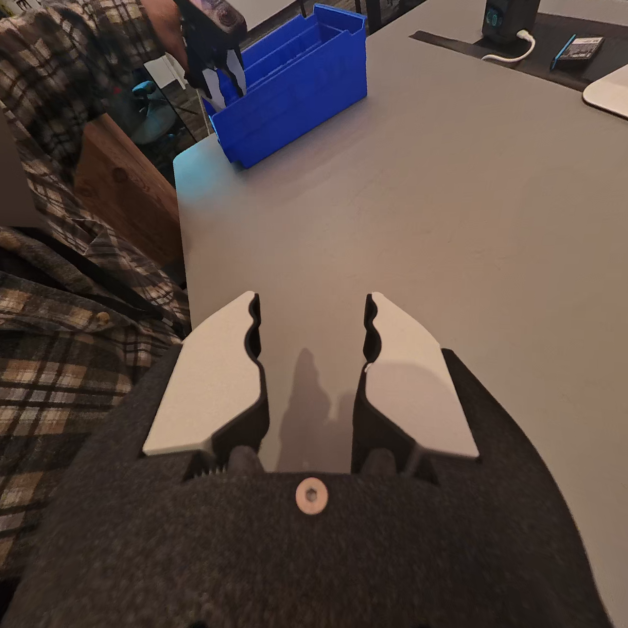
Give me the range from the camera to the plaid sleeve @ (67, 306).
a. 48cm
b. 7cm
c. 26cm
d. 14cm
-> c
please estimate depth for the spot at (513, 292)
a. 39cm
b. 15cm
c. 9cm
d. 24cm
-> d
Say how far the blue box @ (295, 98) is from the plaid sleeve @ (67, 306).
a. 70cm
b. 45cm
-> b
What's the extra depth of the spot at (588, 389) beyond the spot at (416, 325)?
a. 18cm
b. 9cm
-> b
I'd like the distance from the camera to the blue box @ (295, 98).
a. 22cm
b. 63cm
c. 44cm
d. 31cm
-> c
